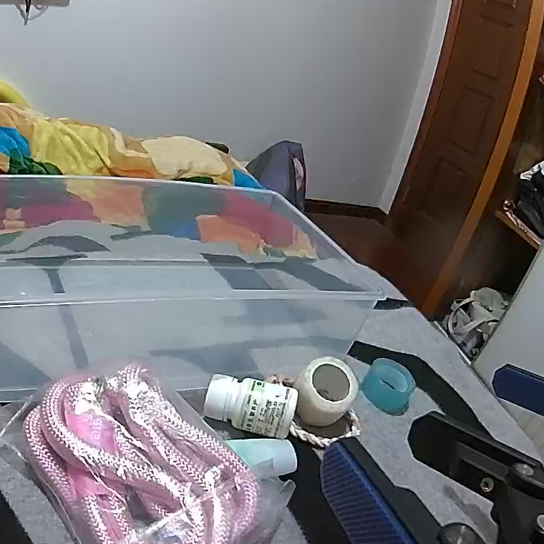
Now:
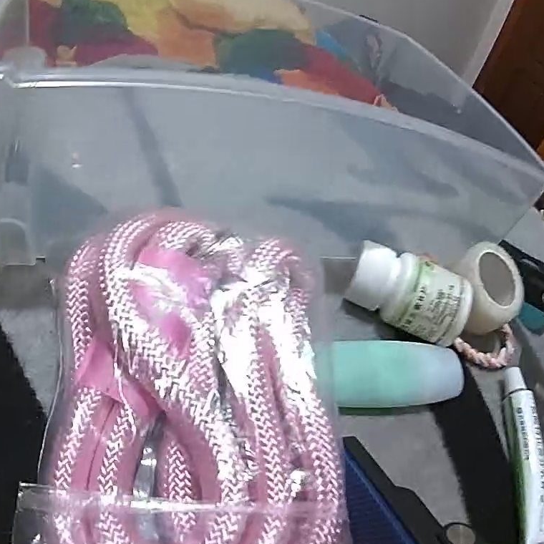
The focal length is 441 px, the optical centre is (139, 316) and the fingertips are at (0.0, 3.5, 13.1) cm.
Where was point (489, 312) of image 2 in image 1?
[321, 408]
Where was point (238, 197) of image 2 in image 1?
[131, 353]
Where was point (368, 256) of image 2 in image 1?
[214, 386]
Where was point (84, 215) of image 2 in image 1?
[23, 373]
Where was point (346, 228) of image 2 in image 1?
[212, 364]
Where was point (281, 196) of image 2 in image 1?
[162, 349]
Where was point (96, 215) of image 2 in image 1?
[31, 373]
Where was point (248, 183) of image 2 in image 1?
[137, 344]
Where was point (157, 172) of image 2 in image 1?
[74, 343]
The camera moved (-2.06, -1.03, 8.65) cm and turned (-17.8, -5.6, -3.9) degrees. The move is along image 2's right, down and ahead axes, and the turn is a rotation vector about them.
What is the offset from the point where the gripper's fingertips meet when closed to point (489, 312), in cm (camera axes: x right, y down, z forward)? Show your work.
Same point in image 1: (321, 408)
Lens distortion: too large to triangulate
Estimated depth ~ 14.4 cm
Right of the camera ~ 14.9 cm
Down from the camera ~ -0.2 cm
Offset = (right, down, depth) - fingertips = (14.9, -0.2, 14.4) - (0.0, 3.5, 13.1) = (14.9, -3.7, 1.3) cm
If I closed now, would that point be between the fingertips? no
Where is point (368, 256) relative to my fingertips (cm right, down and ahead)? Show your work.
Same point in image 1: (214, 386)
Lens distortion: too large to triangulate
Estimated depth ~ 14.6 cm
Right of the camera ~ 8.4 cm
Down from the camera ~ -2.2 cm
Offset = (right, down, depth) - fingertips = (8.4, -2.2, 14.6) - (0.0, 3.5, 13.1) = (8.4, -5.7, 1.5) cm
If I closed now, would that point be between the fingertips? no
